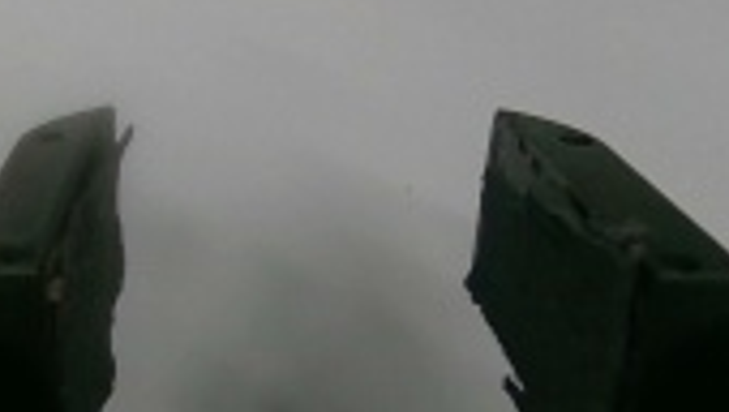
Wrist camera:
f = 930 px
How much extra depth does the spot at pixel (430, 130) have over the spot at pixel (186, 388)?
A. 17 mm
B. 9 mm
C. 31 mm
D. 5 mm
C
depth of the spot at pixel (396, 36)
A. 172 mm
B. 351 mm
A
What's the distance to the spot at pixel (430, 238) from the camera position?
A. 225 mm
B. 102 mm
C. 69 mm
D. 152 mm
D
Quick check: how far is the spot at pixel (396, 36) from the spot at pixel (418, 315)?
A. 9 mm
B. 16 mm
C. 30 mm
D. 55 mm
D
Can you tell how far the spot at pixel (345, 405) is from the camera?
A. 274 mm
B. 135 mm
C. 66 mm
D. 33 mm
B
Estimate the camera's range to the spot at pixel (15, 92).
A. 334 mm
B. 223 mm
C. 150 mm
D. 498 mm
C
